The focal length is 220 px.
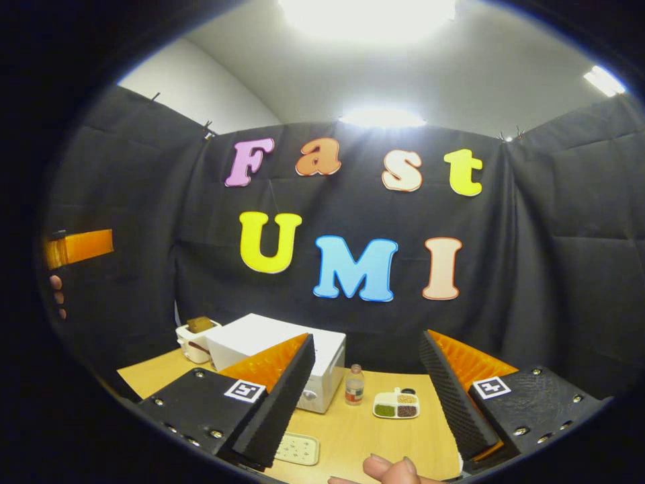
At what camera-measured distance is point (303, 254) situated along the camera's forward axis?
915mm

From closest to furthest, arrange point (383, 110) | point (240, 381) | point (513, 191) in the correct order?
point (240, 381), point (513, 191), point (383, 110)

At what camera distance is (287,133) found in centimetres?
109.4

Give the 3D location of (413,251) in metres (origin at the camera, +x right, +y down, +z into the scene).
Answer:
(0.356, 0.040, 0.787)

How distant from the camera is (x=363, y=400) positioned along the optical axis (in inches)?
20.61

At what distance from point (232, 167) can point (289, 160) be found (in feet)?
1.18

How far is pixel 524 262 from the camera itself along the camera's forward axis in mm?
528

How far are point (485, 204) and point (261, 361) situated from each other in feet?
3.28

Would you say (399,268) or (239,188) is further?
(239,188)

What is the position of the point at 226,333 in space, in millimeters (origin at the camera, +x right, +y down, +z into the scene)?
(-331, 327, 593)

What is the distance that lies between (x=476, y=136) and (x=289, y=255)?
120.2cm

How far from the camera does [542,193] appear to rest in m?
0.48

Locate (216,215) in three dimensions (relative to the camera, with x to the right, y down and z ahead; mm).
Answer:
(-581, -161, 1058)

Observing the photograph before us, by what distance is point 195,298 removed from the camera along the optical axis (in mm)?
1017

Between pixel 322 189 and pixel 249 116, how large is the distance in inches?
96.21

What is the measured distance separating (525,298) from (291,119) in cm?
367.5

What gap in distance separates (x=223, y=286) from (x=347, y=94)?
2767mm

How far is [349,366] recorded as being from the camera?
0.78 metres

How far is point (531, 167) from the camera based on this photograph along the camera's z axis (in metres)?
0.54

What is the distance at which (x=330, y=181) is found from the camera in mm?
946

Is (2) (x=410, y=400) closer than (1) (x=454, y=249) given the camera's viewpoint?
Yes

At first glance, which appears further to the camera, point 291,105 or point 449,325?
point 291,105

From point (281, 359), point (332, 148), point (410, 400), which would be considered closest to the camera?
point (281, 359)
